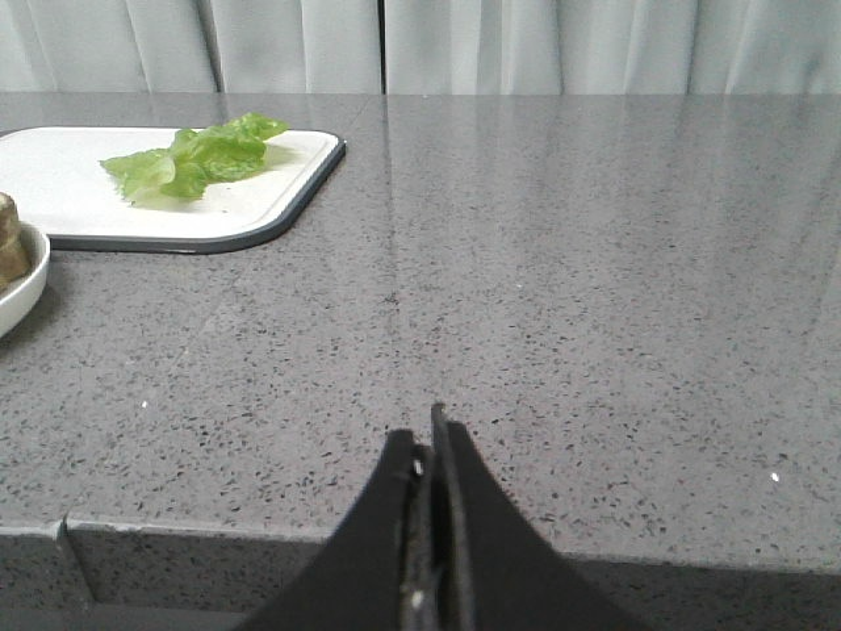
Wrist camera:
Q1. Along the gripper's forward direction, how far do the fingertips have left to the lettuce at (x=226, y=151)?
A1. Approximately 38.4cm

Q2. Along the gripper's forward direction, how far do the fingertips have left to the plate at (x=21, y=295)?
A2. Approximately 17.6cm

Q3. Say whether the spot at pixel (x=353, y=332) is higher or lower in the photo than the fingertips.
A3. Higher

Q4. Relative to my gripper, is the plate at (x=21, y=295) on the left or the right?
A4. Left

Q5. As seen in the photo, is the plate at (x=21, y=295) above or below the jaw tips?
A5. Above

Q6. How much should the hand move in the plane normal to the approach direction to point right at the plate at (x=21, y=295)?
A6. Left by 18.2cm / down by 3.0cm

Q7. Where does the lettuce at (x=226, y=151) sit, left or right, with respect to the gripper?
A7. Left

